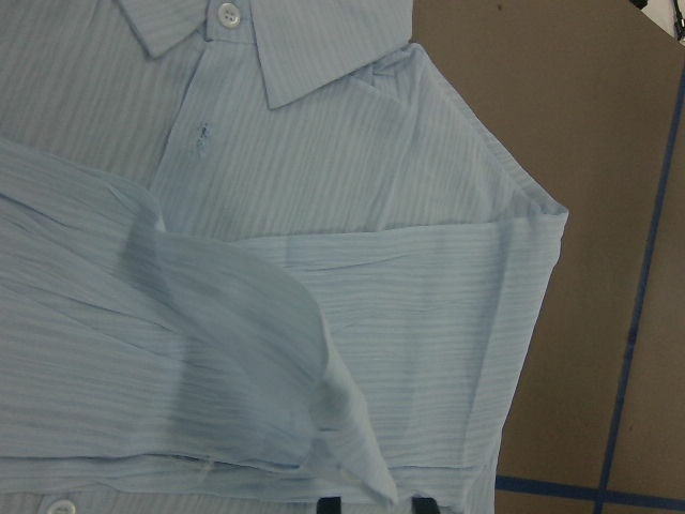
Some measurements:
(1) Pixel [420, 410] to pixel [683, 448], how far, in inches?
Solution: ~11.7 in
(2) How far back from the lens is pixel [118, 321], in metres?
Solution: Close to 0.238 m.
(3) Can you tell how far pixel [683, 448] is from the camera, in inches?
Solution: Looks like 17.5 in.
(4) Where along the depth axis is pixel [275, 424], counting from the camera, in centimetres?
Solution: Roughly 27.0 cm.
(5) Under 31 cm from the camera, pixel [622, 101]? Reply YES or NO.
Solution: NO
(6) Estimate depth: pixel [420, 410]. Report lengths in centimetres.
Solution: About 31.3 cm from the camera.
